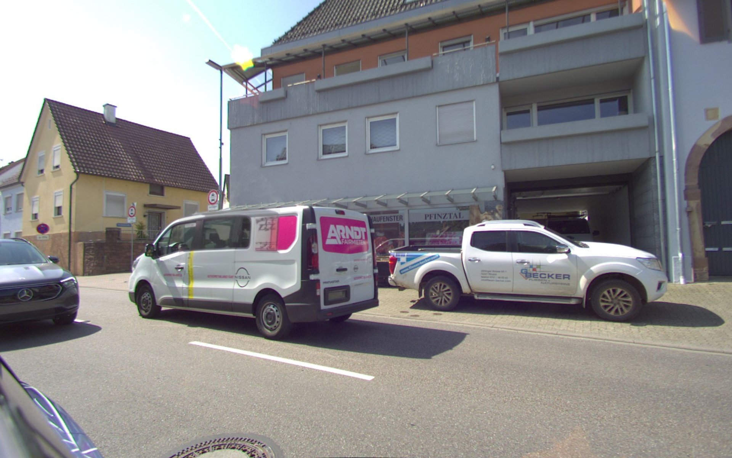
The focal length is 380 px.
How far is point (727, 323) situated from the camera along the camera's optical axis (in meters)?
6.35

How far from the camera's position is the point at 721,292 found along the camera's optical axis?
322 inches

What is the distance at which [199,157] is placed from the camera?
99.7 ft

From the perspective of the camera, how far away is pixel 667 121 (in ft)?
32.0

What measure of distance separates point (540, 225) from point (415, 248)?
10.9ft

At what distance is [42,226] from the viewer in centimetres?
2195

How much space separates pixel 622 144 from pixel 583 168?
1167mm

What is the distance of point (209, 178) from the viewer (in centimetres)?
2891

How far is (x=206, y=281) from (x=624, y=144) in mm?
10693

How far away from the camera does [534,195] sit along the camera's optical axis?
14.5m

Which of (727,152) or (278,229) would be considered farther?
(727,152)

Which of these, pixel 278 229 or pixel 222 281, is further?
pixel 222 281

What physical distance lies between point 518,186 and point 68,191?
23589 millimetres

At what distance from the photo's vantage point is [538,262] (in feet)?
23.7

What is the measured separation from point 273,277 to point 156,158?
24.3 metres

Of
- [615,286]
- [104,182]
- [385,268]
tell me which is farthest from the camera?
[104,182]

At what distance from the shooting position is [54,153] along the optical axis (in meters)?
23.0

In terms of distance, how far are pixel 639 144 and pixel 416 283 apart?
826cm

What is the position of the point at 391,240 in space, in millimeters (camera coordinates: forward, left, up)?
(5065, -418, -160)

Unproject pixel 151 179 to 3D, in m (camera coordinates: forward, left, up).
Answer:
(23.56, 12.95, 2.88)

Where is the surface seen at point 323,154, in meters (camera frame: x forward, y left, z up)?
(13.80, 1.35, 2.57)

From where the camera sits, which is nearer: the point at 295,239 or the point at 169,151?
the point at 295,239

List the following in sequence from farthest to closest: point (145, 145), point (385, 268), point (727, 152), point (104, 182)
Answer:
point (145, 145) > point (104, 182) > point (727, 152) > point (385, 268)
